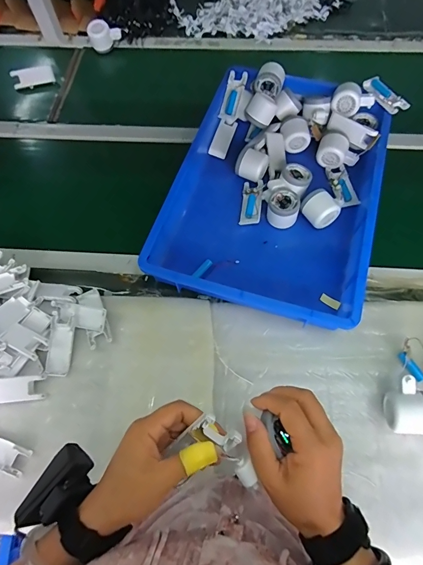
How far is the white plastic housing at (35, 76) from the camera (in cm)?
90.0
